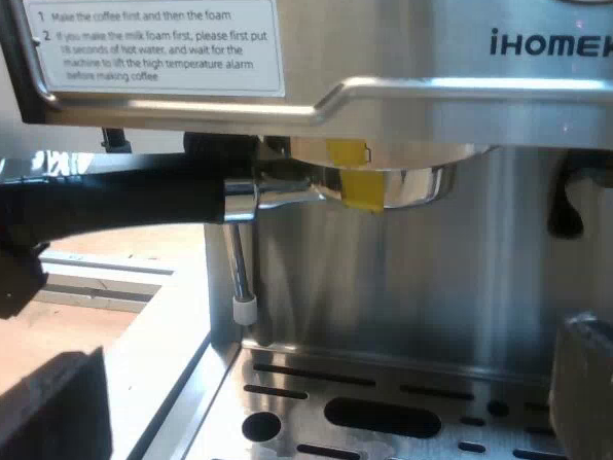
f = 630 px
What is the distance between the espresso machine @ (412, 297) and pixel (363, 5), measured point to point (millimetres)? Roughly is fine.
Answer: 195 millimeters
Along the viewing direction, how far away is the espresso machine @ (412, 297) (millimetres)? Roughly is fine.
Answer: 318 millimeters
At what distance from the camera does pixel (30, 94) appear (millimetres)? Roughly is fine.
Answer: 184 millimeters
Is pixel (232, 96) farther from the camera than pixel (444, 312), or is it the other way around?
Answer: Pixel (444, 312)
